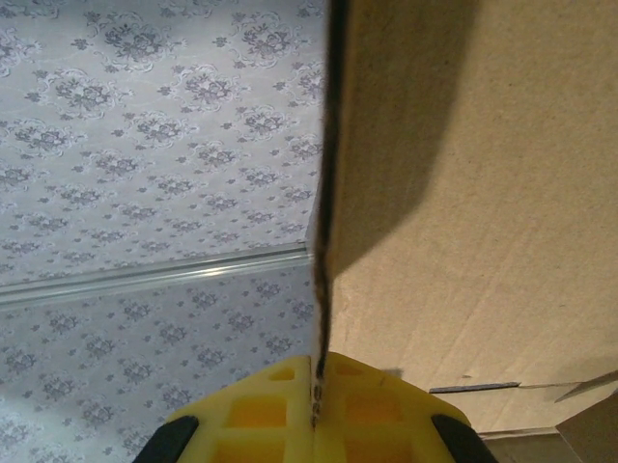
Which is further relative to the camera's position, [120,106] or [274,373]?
[120,106]

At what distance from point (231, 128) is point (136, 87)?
12.1 centimetres

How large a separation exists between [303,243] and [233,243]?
6.00 inches

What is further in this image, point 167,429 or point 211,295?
point 211,295

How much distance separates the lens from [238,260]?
791 millimetres

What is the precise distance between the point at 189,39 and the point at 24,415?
0.66 m

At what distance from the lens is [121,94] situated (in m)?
0.41

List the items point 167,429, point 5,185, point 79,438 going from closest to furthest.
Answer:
point 167,429
point 5,185
point 79,438

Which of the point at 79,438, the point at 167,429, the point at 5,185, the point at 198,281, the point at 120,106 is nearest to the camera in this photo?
the point at 167,429

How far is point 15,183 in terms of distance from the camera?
19.11 inches

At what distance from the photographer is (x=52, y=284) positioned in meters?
0.71

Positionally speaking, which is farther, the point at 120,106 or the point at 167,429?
the point at 120,106

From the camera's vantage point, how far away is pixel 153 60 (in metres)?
0.38

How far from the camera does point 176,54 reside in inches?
15.06

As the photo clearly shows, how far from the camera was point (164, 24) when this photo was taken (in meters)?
0.35

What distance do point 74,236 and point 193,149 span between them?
0.28 meters

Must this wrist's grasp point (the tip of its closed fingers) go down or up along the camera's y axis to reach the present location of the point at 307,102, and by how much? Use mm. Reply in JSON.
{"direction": "up", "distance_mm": 199}

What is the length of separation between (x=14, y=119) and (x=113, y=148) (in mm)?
100

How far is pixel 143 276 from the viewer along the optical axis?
748mm

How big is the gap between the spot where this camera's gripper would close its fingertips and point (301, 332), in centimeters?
68.1

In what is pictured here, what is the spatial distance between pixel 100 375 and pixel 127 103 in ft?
1.65

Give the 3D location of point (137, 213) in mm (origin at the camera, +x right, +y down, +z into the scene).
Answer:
(-275, -29, 599)

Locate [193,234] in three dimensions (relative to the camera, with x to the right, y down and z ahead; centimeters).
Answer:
(-21.4, 0.5, 69.1)

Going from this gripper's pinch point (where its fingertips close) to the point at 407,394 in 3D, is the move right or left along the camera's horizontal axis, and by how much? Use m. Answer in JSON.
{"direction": "right", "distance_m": 0.017}

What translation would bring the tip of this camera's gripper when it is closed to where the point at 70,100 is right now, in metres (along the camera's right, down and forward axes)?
(-0.260, -0.177, 0.308)

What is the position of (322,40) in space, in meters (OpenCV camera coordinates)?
(0.013, -0.207, 0.405)

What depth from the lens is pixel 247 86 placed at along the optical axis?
436 millimetres
